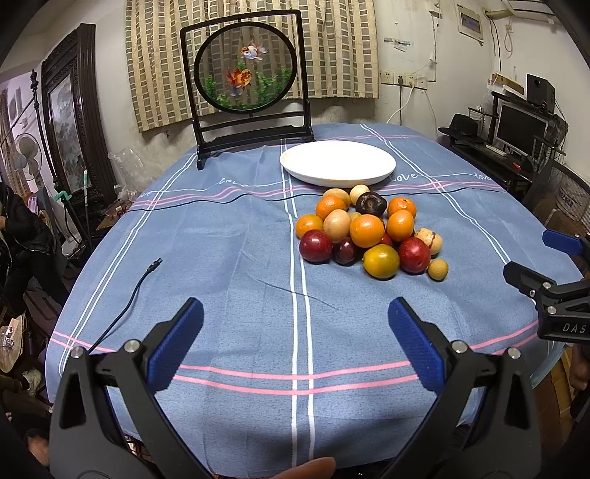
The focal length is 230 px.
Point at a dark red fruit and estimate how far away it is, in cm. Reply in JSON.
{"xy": [345, 251], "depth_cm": 25.9}
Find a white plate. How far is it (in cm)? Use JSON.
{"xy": [335, 163], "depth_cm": 51.1}
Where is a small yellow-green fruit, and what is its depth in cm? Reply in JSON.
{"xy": [437, 268], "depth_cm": 22.5}
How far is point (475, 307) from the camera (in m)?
0.182
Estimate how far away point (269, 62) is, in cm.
51.5
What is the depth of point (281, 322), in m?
0.213
